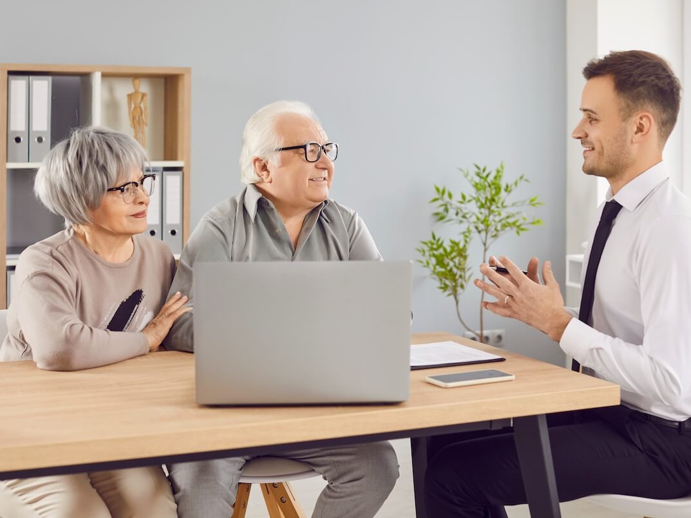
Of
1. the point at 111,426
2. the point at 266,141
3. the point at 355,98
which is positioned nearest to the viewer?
the point at 111,426

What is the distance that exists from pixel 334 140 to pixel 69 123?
46.9 inches

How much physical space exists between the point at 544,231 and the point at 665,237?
253 cm

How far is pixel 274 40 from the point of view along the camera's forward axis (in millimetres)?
3623

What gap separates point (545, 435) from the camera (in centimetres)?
147

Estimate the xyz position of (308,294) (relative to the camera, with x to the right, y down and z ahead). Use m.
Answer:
(-0.06, 0.06, 1.26)

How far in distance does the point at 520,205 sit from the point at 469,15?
3.24 feet

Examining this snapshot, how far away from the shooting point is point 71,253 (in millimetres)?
1796

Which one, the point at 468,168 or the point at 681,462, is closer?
the point at 681,462

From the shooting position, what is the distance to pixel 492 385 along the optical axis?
1467 millimetres

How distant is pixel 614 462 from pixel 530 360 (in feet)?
0.91

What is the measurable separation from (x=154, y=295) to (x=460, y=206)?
2.37 metres

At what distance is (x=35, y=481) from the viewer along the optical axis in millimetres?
1583

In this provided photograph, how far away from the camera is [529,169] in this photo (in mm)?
4151

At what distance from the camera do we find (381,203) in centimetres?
387

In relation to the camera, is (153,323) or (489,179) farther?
(489,179)

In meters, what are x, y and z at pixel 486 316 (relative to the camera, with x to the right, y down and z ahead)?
(0.72, 0.29, 4.11)

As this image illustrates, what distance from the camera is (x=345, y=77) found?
12.3 feet

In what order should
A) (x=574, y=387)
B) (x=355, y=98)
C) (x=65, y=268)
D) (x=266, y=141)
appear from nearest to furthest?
1. (x=574, y=387)
2. (x=65, y=268)
3. (x=266, y=141)
4. (x=355, y=98)

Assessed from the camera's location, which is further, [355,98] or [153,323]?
[355,98]

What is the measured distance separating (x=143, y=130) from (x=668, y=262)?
228 centimetres

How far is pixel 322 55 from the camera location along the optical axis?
3.71 metres

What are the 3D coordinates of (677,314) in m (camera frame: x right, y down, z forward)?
(0.67, 0.11, 1.63)
